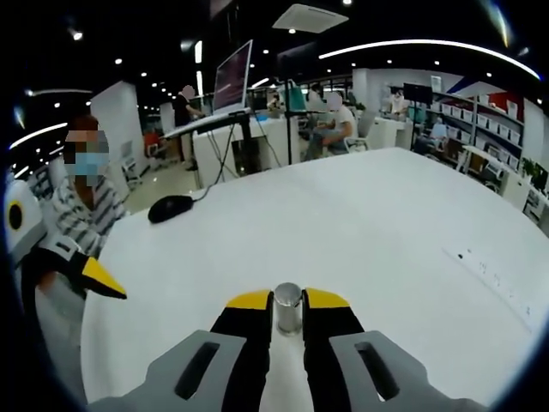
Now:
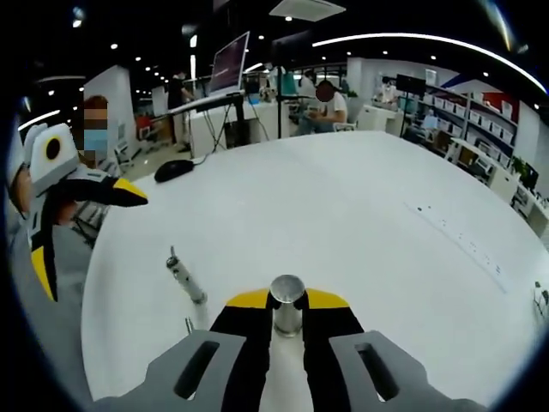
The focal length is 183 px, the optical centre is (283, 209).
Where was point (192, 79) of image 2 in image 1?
[200, 95]
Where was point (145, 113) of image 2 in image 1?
[154, 130]
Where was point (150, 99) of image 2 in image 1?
[158, 115]
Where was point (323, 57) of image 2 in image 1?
[328, 70]
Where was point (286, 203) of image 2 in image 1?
[307, 267]
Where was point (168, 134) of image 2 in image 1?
[176, 151]
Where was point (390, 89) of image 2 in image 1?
[399, 100]
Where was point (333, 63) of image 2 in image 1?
[338, 76]
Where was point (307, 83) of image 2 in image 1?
[315, 97]
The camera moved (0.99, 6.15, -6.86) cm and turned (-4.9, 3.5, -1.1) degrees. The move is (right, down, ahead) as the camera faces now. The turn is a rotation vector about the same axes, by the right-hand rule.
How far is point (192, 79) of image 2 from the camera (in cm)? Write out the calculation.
Same point in image 1: (200, 95)
Lens distortion: too large to triangulate
Depth by eye ≈ 367.3 cm
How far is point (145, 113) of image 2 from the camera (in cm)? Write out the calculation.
Same point in image 1: (154, 130)
Lens distortion: too large to triangulate
Depth by eye ≈ 330.4 cm
